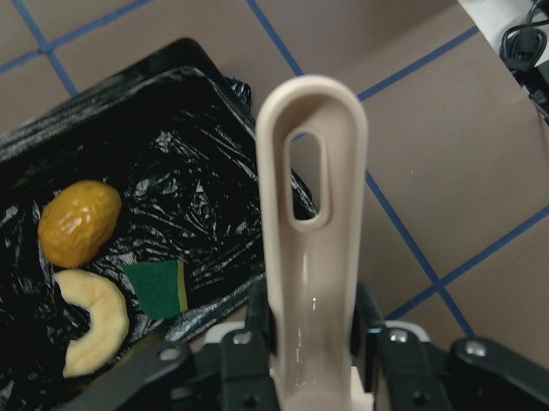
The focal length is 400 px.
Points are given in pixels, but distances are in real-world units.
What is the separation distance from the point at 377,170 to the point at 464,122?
12.9 centimetres

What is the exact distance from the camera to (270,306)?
5.40 inches

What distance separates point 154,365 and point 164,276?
1.066 feet

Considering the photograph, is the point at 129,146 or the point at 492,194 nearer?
the point at 129,146

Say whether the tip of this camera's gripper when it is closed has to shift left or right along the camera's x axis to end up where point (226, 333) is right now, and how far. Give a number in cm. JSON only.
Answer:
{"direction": "left", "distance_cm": 2.6}

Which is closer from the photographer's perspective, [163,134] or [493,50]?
[163,134]

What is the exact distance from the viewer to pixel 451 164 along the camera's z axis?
48.4 cm

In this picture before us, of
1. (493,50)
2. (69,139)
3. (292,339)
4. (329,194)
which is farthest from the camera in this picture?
(493,50)

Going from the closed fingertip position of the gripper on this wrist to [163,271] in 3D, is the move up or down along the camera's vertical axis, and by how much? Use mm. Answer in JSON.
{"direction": "down", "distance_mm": 30}

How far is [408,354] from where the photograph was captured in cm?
10.1

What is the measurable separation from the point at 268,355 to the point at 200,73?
0.308 m

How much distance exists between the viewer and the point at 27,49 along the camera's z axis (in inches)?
17.92

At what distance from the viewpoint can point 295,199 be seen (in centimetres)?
36.7

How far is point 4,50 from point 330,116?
0.493m

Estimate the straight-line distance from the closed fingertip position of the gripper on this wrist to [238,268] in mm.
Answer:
277

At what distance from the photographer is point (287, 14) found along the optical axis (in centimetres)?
49.0

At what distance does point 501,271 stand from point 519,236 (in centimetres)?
4.8

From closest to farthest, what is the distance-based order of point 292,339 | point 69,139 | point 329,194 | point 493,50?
point 329,194
point 292,339
point 69,139
point 493,50

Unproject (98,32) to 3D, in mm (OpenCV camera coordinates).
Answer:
(-213, -200, 466)

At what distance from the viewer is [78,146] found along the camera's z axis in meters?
0.379

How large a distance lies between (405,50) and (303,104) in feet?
1.459

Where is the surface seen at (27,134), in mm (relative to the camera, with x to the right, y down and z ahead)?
(-217, -60, 341)

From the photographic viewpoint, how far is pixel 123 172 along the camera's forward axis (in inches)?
16.74

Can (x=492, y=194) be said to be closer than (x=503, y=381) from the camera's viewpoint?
No

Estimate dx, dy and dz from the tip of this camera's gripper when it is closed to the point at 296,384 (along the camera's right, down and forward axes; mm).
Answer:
(-5, 35, 3)

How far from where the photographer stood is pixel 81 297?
39.6 centimetres

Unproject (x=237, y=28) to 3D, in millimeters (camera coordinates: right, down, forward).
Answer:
(-53, -212, 482)
